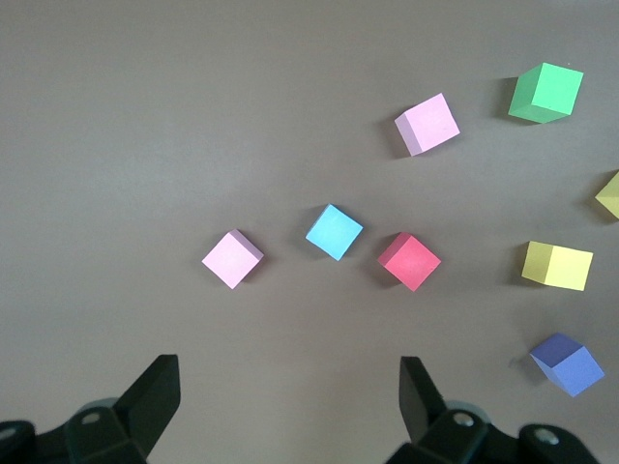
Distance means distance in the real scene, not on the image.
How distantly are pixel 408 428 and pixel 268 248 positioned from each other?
0.489 meters

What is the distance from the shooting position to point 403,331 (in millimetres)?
629

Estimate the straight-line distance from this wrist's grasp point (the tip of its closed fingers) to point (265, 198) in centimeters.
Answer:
46.1

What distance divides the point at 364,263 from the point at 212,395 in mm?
344

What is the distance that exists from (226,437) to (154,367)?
1.967ft

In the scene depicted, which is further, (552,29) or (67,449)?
(552,29)

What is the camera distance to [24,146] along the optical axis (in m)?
0.591

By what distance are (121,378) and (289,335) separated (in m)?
0.297

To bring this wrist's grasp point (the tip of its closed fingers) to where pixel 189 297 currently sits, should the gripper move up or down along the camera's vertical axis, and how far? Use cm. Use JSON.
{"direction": "down", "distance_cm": 3.9}

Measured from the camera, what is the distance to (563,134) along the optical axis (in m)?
0.596

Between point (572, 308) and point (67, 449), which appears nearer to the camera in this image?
point (67, 449)

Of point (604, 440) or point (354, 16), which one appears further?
point (604, 440)

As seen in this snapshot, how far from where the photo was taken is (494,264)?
618mm

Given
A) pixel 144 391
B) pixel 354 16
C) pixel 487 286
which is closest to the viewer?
pixel 144 391

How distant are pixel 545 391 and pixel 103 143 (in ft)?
2.786

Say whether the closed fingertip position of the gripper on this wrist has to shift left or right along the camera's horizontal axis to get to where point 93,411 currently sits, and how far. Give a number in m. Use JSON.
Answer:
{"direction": "left", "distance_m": 0.052}

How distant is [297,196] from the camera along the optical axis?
60.4cm

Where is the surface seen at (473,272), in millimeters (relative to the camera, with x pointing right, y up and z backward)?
(267, -60, -619)

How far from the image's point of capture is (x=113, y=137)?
23.28 inches

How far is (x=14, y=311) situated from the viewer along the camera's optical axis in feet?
2.032

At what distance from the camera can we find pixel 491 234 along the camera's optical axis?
61.3 centimetres

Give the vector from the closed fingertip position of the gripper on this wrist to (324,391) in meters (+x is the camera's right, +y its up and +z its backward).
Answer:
(0.031, -0.203, -0.475)

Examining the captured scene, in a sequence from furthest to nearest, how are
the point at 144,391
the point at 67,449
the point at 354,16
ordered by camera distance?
the point at 354,16
the point at 144,391
the point at 67,449

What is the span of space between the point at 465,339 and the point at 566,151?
348 millimetres

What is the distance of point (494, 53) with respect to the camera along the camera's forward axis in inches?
22.93

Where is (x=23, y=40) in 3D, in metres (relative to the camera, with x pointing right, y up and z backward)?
(-0.445, 0.302, -0.575)

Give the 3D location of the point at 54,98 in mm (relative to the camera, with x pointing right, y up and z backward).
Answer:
(-406, 217, -584)
